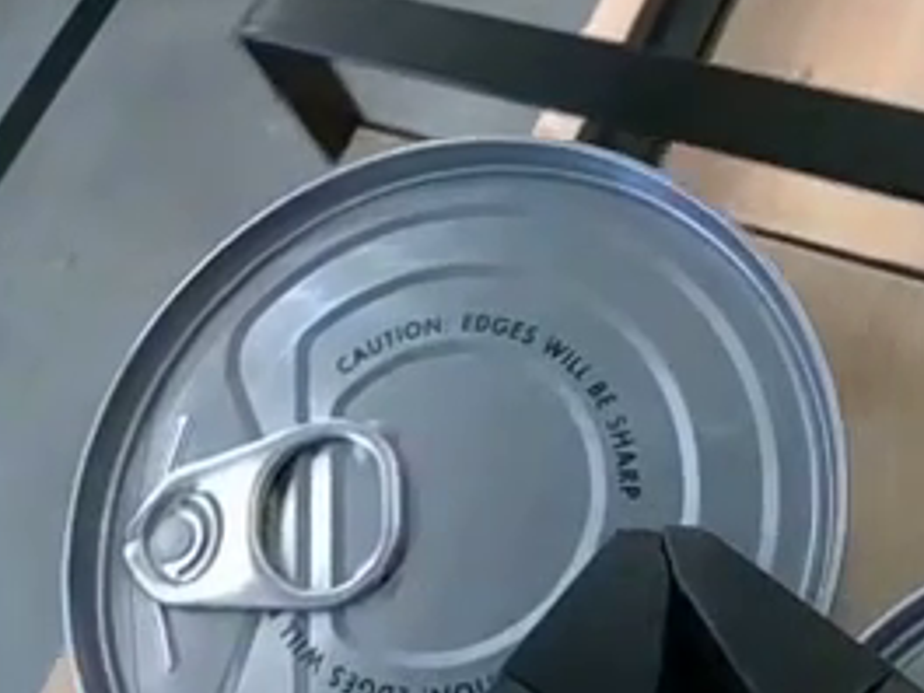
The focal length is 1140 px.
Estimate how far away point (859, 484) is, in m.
0.284
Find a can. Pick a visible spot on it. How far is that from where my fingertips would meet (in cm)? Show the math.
Where the fingertips would meet: at (672, 586), depth: about 11.0 cm
Can: at (477, 365), depth: about 12.8 cm
Forward = object depth - fingertip depth = 12.8 - 11.0 = 1.8 cm
Right of the fingertips: about -2.0 cm
Down from the fingertips: about -2.2 cm
Total distance = sqrt(forward^2 + right^2 + down^2) = sqrt(1.8^2 + (-2.0)^2 + (-2.2)^2) = 3.5 cm
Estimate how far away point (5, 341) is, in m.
1.381
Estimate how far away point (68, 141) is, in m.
1.479
